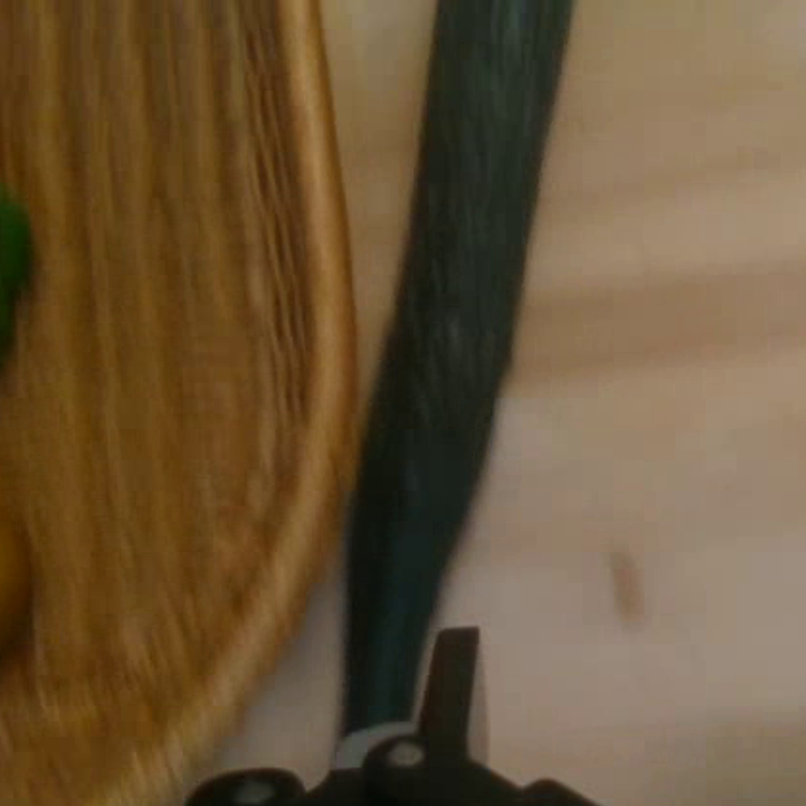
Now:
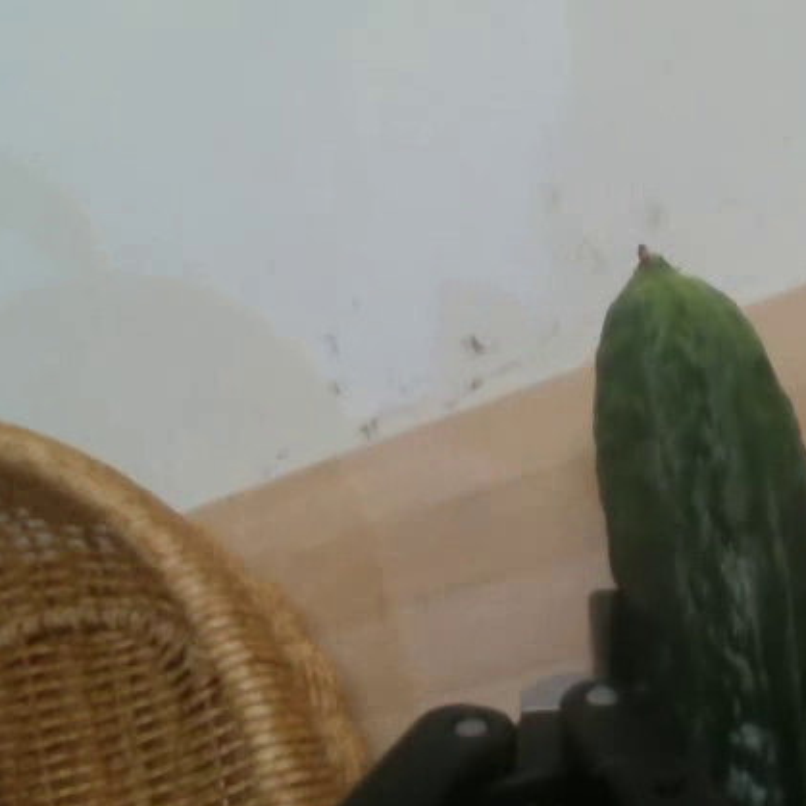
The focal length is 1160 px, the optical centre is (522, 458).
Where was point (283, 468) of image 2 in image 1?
out of view
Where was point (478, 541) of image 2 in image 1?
out of view
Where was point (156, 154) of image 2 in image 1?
out of view
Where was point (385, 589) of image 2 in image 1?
out of view
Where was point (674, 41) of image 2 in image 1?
out of view
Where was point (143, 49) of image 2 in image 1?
out of view
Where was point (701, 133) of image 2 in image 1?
out of view
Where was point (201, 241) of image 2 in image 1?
out of view
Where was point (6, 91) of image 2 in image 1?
out of view
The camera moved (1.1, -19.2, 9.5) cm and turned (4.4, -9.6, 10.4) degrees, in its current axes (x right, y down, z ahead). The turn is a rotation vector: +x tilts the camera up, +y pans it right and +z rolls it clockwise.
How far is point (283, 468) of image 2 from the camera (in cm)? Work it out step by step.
In image 1: out of view, so can't triangulate
Estimated depth ≈ 35.1 cm
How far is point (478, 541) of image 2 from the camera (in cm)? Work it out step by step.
In image 1: out of view, so can't triangulate
Estimated depth ≈ 30.9 cm
